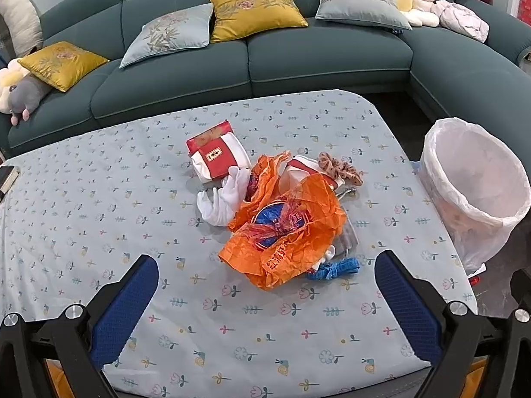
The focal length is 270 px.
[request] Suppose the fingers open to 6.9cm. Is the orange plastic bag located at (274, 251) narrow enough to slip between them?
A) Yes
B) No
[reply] B
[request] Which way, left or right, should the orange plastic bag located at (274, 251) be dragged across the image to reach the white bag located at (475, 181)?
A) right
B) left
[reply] A
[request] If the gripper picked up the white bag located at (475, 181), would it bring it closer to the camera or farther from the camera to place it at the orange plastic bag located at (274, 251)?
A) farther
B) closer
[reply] B
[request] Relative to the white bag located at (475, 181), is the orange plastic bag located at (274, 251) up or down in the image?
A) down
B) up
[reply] A
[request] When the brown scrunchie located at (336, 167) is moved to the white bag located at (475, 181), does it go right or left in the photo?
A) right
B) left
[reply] A
